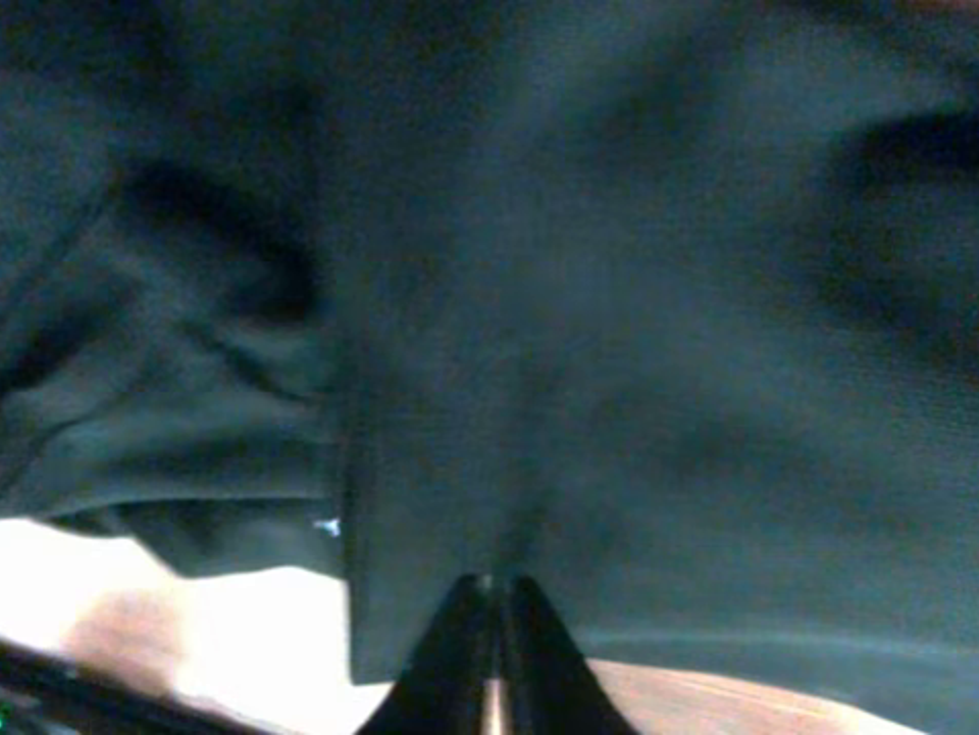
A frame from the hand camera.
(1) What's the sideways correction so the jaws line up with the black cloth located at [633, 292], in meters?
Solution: right by 0.030 meters
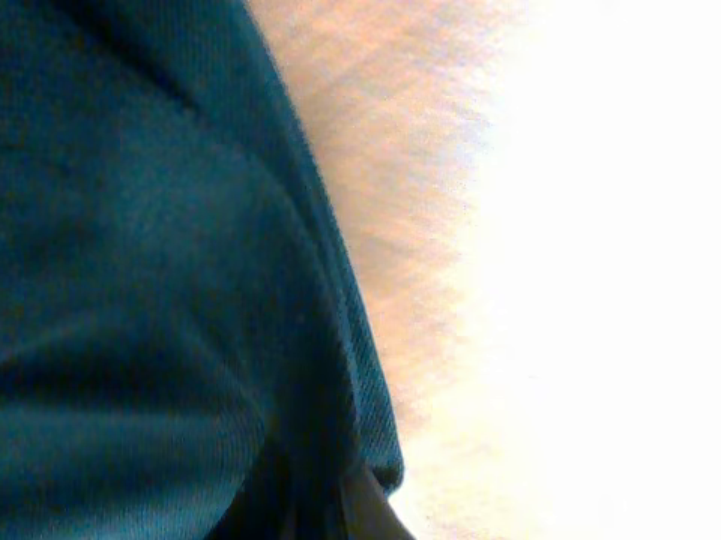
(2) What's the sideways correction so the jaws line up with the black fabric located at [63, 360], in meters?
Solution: left by 0.062 meters
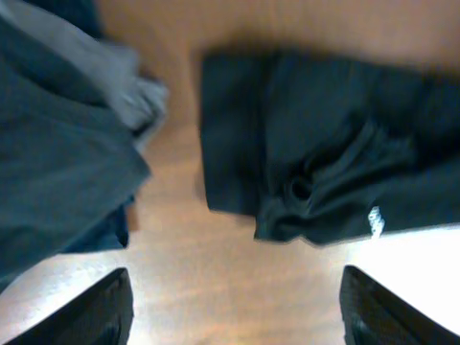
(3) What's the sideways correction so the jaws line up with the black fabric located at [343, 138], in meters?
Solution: right by 0.104 meters
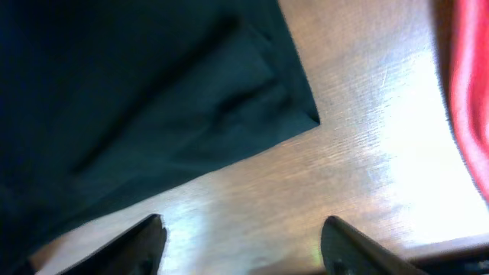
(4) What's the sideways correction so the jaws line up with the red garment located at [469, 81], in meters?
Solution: right by 0.149 meters
